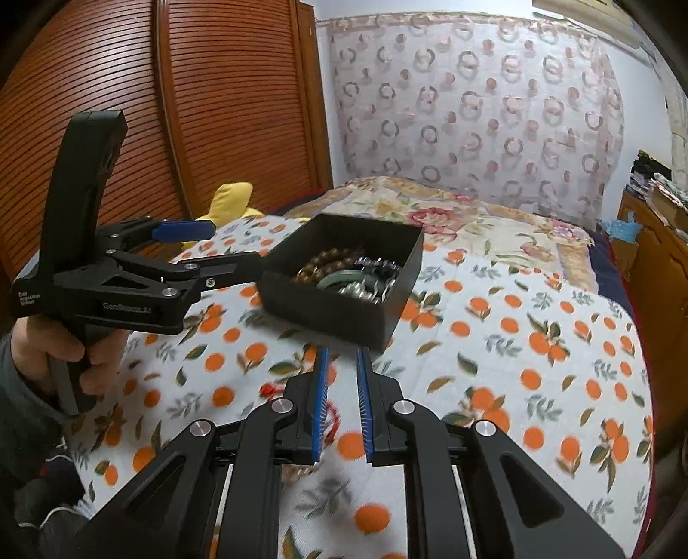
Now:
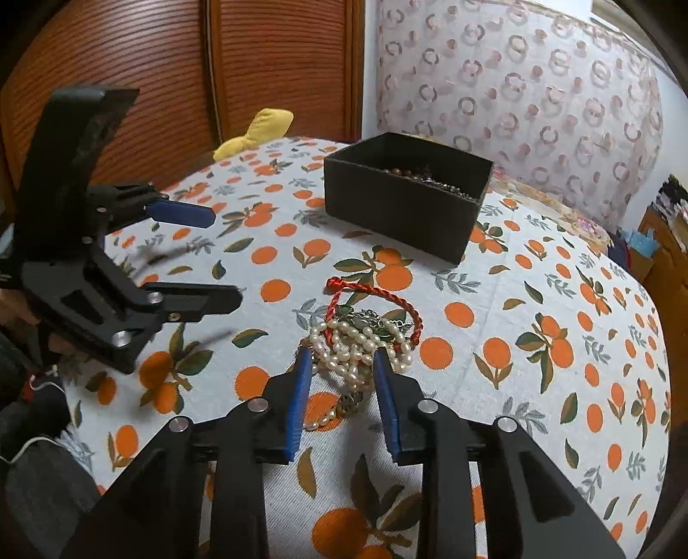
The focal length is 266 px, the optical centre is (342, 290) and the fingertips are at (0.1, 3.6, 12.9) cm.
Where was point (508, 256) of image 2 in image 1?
[442, 328]
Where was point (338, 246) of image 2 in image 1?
[273, 349]
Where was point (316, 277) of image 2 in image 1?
[254, 382]
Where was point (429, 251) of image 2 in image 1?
[357, 342]
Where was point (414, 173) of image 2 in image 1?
[349, 252]
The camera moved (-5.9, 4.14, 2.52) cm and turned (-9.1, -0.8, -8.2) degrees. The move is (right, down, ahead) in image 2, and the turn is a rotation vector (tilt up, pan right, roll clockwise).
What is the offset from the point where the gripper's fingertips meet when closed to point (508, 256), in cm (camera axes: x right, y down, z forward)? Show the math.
Same point in image 1: (442, 328)
Lens distortion: too large to triangulate
Depth by eye: about 20.3 cm
Right of the camera: about 14.9 cm
Down from the camera: about -3.0 cm
From the fingertips = (right, down, depth) - fingertips = (14.9, -3.0, 20.3) - (0.1, 3.6, 12.9) = (14.8, -6.6, 7.4) cm
Between the fingers? no
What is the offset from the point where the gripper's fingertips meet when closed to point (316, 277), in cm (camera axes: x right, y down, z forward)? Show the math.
Same point in image 1: (254, 382)
Lens distortion: too large to triangulate
Depth by eye: about 18.5 cm
Right of the camera = (x - centre x) * depth / focal length = (316 - 342) * 18.5 / 266 = -1.8 cm
Down from the camera = (y - centre y) * depth / focal length = (277 - 290) * 18.5 / 266 = -0.9 cm
From the fingertips = (right, down, depth) - fingertips = (-1.8, -0.9, 18.5) - (0.1, 3.6, 12.9) = (-1.9, -4.5, 5.6) cm
Between the fingers? no
